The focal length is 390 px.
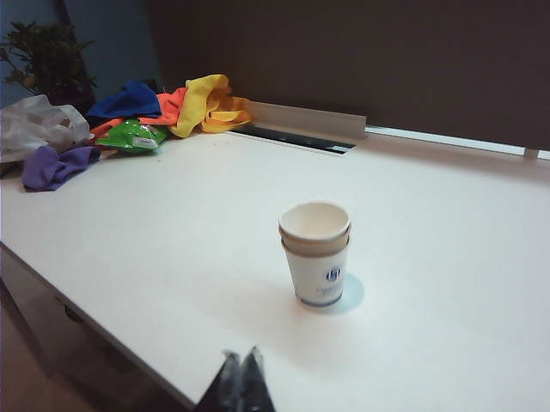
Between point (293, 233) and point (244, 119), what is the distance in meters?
0.710

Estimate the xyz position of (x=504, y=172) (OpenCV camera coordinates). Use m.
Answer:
(0.395, -0.058, 0.691)

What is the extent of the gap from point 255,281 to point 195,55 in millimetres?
850

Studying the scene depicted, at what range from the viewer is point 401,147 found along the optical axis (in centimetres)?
82.7

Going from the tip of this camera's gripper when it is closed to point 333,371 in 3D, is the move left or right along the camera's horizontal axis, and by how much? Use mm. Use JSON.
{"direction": "right", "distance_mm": 61}

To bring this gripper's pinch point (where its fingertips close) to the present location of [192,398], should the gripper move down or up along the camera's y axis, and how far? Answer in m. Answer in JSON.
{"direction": "down", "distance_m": 0.143}

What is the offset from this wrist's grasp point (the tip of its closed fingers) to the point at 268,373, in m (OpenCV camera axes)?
(-0.002, 0.127, 0.285)

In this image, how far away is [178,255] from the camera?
569 mm

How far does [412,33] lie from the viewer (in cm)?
73.6

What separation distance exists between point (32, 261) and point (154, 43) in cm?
85.9

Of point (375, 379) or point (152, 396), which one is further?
point (152, 396)

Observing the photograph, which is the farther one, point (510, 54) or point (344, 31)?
point (344, 31)

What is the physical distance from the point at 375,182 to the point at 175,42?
0.790 meters

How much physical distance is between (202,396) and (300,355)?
3.98 inches

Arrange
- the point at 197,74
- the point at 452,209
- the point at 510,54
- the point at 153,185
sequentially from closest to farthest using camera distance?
the point at 452,209
the point at 510,54
the point at 153,185
the point at 197,74

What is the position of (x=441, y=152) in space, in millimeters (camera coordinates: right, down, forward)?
(324, -105, 787)

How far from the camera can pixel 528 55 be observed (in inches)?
25.24

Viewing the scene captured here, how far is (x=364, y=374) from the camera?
0.371m

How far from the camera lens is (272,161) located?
0.829m

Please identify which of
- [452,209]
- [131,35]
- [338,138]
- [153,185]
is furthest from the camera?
[131,35]

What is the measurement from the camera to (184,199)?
2.359ft

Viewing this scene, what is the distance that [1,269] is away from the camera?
186.5 cm

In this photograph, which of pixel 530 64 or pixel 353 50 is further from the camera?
pixel 353 50

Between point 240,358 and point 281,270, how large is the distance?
43.1 cm

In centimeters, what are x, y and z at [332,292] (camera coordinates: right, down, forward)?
(5.7, 9.6, 43.0)

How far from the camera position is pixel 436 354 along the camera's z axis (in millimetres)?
383

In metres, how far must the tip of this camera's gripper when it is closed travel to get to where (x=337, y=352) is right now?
0.328
